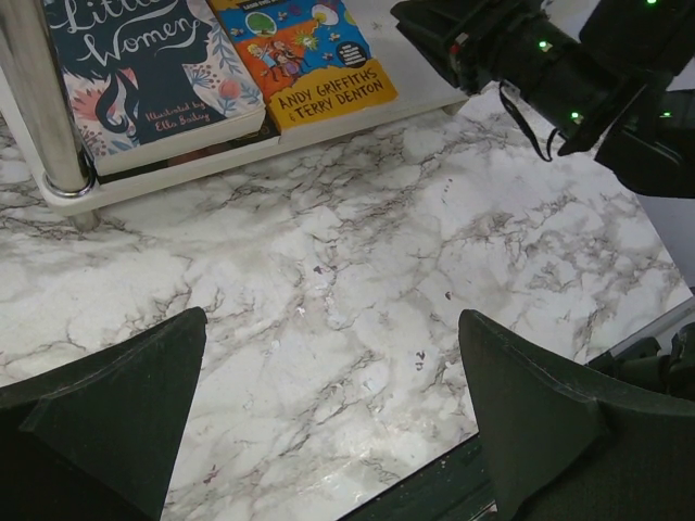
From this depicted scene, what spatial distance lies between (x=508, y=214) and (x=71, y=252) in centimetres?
48.9

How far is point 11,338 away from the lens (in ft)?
1.001

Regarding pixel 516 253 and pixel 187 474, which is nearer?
pixel 187 474

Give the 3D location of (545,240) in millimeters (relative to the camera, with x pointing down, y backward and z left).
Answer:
(-34, -572, -262)

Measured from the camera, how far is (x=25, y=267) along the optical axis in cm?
32.3

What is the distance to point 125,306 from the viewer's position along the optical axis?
0.342m

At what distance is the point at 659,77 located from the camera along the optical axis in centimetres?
28.3

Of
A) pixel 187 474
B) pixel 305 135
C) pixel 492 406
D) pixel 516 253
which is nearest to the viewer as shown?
pixel 492 406

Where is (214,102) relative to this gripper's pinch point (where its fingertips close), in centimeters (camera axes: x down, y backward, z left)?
(-14.0, -16.6, 9.5)

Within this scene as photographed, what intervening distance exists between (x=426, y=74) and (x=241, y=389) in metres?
0.393

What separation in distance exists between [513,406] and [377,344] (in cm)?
32.2

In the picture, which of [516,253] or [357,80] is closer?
[357,80]

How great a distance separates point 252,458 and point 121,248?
0.206 meters

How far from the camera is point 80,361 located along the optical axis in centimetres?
9.6

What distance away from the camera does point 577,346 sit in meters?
0.527

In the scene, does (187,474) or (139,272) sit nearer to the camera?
(187,474)

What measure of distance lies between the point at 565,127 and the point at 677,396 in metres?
0.315

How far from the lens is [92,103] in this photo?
0.287 meters

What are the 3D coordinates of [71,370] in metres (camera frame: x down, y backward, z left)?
(0.023, -0.091, 0.060)

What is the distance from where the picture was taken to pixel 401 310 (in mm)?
444

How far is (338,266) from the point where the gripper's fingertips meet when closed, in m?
0.283

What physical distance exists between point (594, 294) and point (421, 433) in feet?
1.098

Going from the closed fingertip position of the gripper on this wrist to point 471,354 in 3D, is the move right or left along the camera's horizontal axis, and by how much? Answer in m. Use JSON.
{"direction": "right", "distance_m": 0.045}

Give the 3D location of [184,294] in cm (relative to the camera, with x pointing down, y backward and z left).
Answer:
(2.5, -36.3, 14.3)

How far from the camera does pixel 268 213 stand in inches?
16.58

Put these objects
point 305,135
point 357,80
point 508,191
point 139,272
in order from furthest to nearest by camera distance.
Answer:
point 508,191, point 357,80, point 305,135, point 139,272

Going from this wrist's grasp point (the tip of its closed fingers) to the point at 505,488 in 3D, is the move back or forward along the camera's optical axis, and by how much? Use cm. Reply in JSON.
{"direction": "back", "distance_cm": 4.3}
